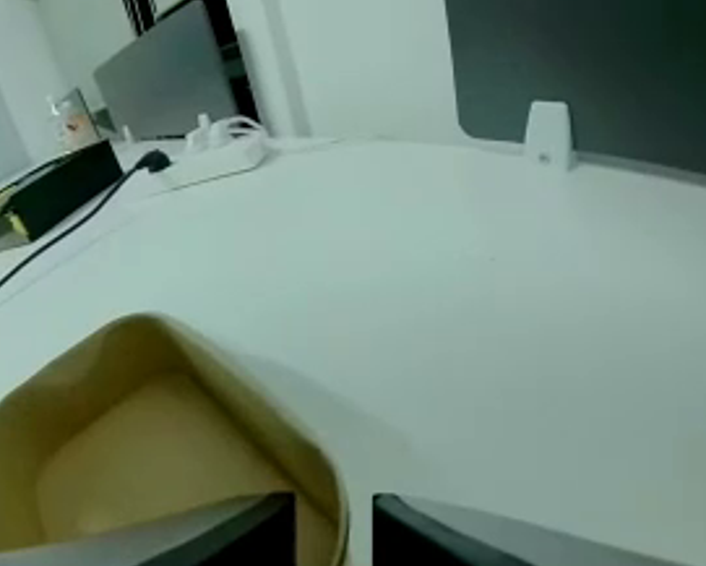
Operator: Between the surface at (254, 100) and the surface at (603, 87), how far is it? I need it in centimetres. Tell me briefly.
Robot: roughly 61.2 cm
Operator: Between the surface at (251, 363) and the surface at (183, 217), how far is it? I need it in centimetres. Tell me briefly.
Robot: roughly 27.0 cm
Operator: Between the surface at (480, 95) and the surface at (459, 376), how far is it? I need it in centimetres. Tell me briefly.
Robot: roughly 29.4 cm
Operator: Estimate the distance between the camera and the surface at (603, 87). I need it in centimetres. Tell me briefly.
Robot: Roughly 27.5 cm from the viewpoint.
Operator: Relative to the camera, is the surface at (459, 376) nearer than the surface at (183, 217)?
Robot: yep
